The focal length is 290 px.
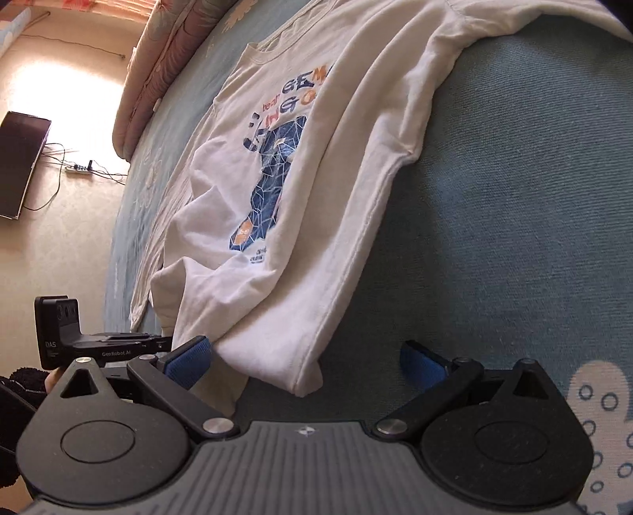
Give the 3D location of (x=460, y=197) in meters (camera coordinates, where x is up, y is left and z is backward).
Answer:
(0.036, -0.074, -0.124)

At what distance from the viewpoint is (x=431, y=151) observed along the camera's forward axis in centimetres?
13.7

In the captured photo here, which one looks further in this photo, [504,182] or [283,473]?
[504,182]

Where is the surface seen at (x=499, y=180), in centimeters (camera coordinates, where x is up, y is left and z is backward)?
(4.2, -8.9, -11.0)

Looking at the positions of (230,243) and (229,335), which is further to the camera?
(230,243)

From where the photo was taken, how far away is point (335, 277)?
12.5 centimetres

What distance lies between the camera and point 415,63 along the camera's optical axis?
14.3 cm

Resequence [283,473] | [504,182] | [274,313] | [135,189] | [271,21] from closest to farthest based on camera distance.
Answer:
[283,473] < [504,182] < [274,313] < [271,21] < [135,189]

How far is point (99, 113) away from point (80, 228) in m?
0.946

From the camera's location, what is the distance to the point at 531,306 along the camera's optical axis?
9.7 cm

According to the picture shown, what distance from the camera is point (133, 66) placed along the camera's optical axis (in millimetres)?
737

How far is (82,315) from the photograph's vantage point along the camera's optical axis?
1.399 meters

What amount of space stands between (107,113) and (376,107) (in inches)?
95.54

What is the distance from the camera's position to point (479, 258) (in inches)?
4.57

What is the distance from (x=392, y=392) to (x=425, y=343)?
3.2 cm

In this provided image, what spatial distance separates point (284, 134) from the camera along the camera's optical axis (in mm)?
239

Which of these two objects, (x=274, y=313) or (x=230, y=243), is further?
(x=230, y=243)

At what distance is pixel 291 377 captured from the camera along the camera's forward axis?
11.8 centimetres

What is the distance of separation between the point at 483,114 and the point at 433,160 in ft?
0.127

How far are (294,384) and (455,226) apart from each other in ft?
0.337

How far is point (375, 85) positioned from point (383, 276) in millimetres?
124

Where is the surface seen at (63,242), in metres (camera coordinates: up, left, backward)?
(0.187, 1.534, -1.366)

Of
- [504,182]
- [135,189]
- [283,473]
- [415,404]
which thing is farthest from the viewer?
[135,189]
